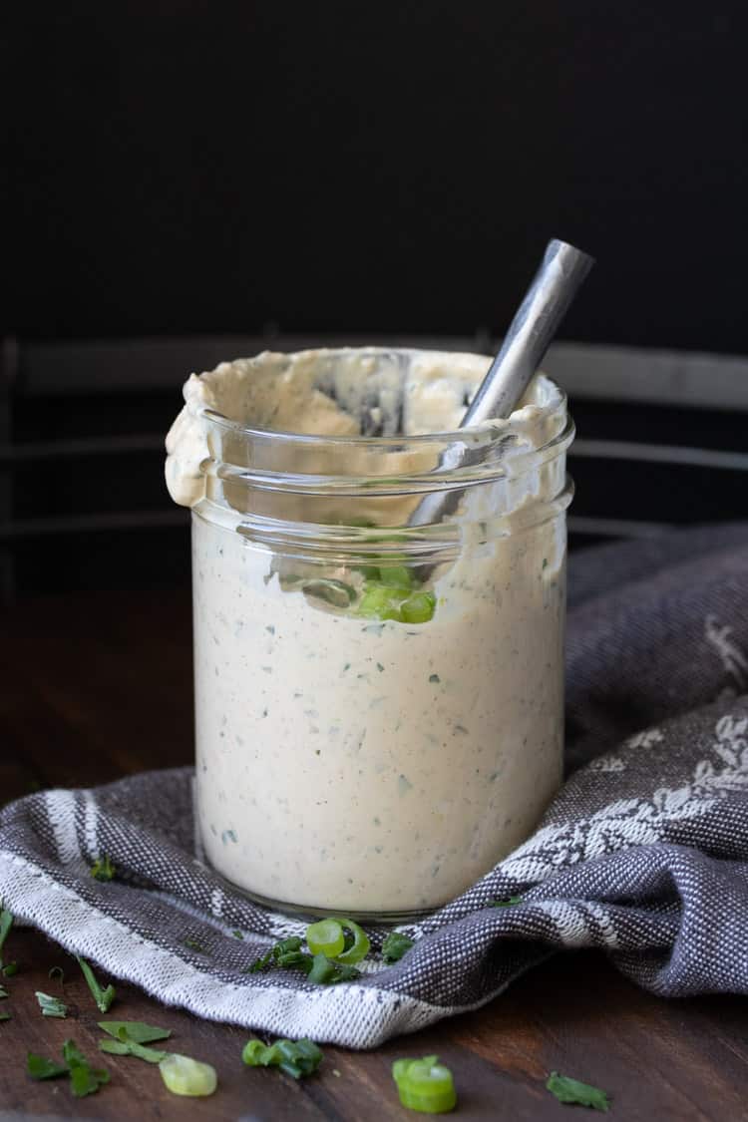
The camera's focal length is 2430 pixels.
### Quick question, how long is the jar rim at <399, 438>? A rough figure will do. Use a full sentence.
The physical length of the jar rim at <399, 438> comes to roughly 7 cm.

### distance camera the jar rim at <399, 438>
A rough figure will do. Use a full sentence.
The camera sees the jar rim at <399, 438> at a depth of 46 cm.

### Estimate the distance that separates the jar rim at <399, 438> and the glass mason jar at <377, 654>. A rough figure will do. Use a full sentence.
In the real scene, the jar rim at <399, 438> and the glass mason jar at <377, 654> are separated by 4 cm, point to point.

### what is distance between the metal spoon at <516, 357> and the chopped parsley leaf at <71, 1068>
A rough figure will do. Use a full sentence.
The distance of the metal spoon at <516, 357> from the chopped parsley leaf at <71, 1068> is about 17 cm.

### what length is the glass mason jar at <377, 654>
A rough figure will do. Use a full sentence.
The estimated length of the glass mason jar at <377, 654> is 11 cm.

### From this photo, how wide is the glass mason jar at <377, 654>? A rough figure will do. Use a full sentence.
The glass mason jar at <377, 654> is approximately 7 cm in width.

